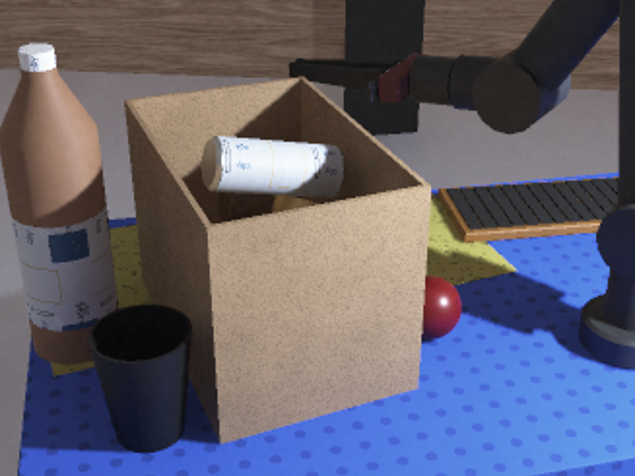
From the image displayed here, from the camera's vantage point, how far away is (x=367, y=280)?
0.822 m

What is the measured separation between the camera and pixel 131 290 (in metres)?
1.064

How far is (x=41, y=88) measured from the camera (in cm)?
83.1

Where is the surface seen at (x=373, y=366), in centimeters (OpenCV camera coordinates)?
(5.3, 12.0, 87.2)

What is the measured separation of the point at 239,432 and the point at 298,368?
3.09 inches

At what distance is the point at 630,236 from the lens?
2.865 ft

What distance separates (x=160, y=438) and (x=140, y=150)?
288mm

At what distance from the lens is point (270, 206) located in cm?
99.1

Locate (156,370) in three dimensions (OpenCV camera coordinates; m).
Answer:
(-0.133, 0.109, 0.781)

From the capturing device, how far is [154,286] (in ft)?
3.333

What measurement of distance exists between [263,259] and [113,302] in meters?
0.248

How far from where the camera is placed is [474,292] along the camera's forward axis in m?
1.060

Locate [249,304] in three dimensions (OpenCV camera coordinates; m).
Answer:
(-0.057, 0.055, 0.783)

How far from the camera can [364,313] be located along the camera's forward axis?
2.748 feet

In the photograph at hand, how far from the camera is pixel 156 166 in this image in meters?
0.880
